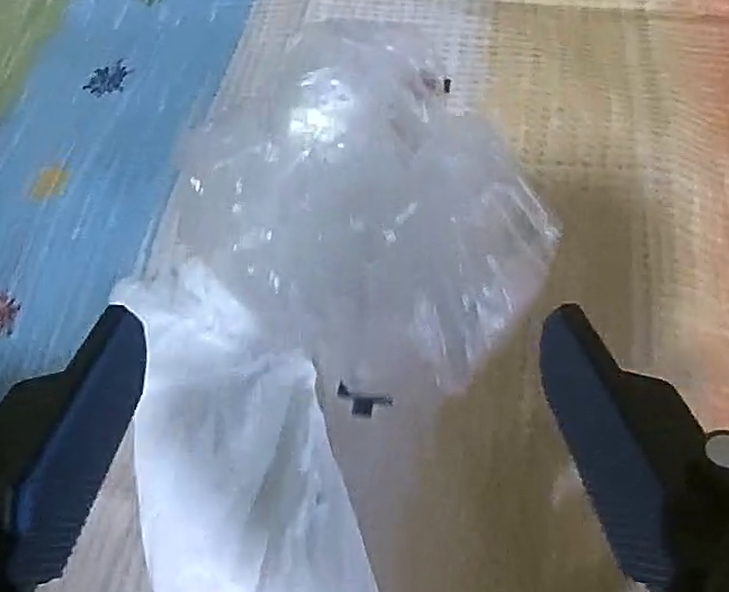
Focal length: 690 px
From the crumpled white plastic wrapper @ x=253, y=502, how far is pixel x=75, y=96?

approx. 8 inches

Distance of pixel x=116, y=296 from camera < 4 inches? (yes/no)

no

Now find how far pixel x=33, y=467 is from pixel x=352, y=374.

approx. 5 inches

